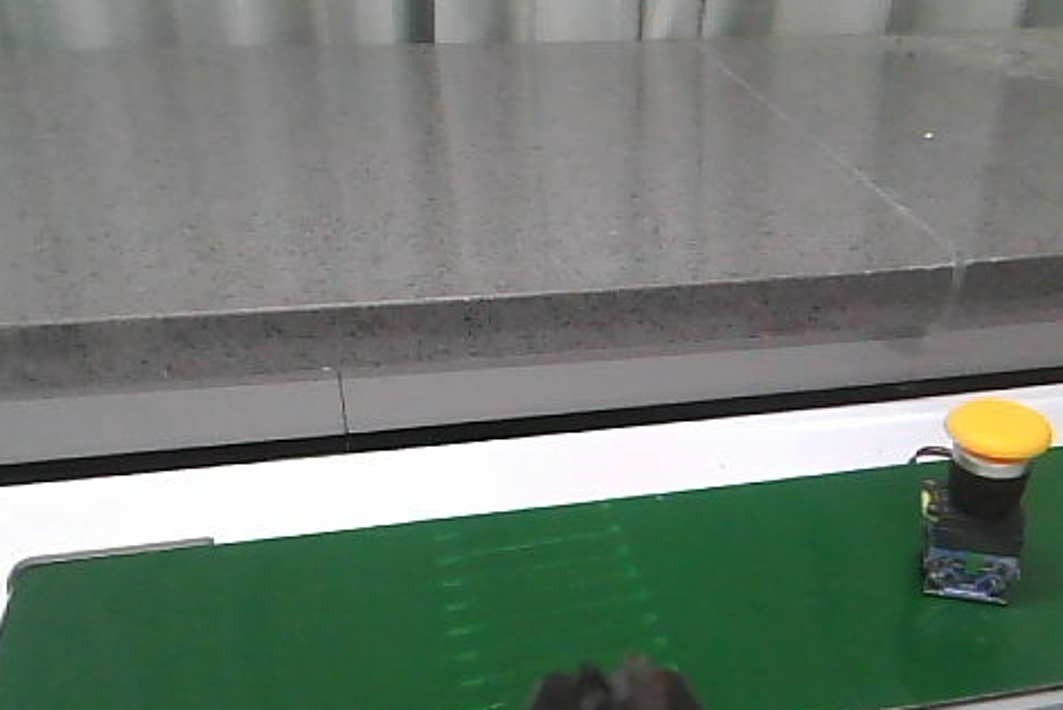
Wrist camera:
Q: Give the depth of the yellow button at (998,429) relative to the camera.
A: Close to 42.8 cm.
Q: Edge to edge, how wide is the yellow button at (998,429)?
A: Something like 3.8 cm.
